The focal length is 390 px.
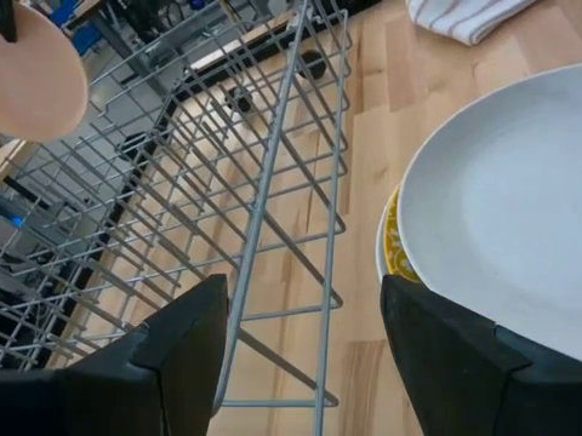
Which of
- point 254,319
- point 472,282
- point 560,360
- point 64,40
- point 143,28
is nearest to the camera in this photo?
point 560,360

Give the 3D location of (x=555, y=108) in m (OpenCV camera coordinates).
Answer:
(0.177, -0.073, 0.271)

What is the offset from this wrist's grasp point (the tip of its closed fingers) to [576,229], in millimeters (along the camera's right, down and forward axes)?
(150, -14, 109)

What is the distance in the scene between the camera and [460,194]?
0.267 metres

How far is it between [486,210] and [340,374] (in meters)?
0.150

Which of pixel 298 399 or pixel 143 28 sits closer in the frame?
pixel 298 399

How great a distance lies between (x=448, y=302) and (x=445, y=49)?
455mm

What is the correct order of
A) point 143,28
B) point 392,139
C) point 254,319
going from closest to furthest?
point 254,319
point 392,139
point 143,28

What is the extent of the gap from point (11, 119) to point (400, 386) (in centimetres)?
60.7

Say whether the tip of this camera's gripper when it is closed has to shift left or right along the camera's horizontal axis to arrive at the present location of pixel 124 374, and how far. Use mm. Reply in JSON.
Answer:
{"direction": "left", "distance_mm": 28}

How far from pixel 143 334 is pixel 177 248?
422mm

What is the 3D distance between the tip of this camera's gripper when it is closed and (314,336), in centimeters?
21.7

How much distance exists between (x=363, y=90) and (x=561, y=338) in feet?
1.263

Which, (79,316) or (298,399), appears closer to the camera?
(298,399)

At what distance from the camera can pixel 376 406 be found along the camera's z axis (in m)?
0.258

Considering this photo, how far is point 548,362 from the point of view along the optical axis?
0.062m

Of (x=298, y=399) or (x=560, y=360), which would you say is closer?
(x=560, y=360)

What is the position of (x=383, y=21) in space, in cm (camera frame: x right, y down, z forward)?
(13.5, -28.9, 58.3)

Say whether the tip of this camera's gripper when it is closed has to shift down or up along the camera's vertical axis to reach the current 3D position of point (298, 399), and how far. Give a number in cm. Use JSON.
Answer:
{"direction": "down", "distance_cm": 11.3}

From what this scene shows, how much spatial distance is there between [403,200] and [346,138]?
205 millimetres

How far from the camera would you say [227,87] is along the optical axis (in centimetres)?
72.6

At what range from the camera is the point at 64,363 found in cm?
45.6

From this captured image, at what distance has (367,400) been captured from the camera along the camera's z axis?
26.3cm

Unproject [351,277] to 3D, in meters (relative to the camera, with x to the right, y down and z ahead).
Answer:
(0.050, 0.050, 0.332)

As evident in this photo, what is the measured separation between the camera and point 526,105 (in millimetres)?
276

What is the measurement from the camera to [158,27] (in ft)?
11.386

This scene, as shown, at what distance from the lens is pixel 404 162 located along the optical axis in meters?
0.385
